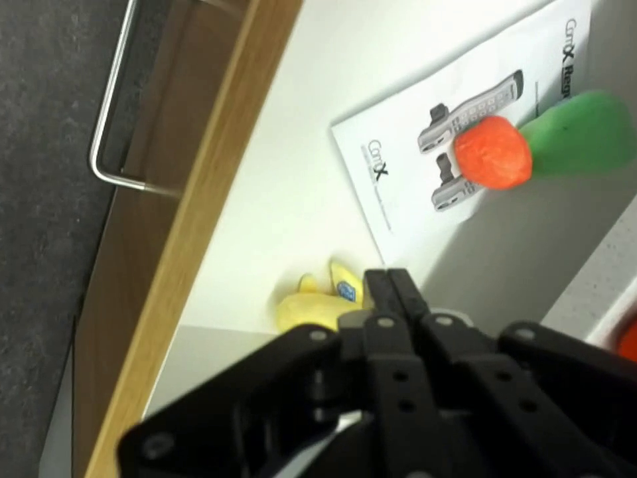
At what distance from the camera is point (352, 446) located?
8.9cm

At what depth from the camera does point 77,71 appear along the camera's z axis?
2.998ft

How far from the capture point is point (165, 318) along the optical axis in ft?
0.72

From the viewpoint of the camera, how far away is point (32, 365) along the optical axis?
118.2 cm

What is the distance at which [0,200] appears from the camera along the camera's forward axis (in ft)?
3.19

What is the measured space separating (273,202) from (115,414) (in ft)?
0.59

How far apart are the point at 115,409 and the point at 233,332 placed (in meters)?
0.17

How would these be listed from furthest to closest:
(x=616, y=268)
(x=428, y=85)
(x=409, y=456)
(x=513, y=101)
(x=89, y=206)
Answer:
(x=89, y=206) > (x=513, y=101) > (x=428, y=85) > (x=616, y=268) > (x=409, y=456)

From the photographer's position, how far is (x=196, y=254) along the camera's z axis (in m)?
0.21

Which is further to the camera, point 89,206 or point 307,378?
point 89,206

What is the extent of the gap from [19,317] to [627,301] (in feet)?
3.97

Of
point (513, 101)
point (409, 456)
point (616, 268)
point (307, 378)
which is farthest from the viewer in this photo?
point (513, 101)

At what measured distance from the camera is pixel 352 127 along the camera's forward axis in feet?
1.12

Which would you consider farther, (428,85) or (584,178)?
(584,178)

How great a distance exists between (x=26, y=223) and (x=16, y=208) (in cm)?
3.9

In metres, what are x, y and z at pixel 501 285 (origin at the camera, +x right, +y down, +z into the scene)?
(0.161, 0.041, 0.439)

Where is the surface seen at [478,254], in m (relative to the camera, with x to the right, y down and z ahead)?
(0.146, 0.014, 0.455)

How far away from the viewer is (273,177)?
0.34 metres

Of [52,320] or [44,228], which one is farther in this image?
[52,320]

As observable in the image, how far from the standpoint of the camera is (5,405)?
1.21m

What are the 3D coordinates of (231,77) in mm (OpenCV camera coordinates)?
(-32, -60, 179)

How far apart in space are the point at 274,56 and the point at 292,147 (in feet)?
0.52

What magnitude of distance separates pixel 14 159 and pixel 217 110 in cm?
96.0
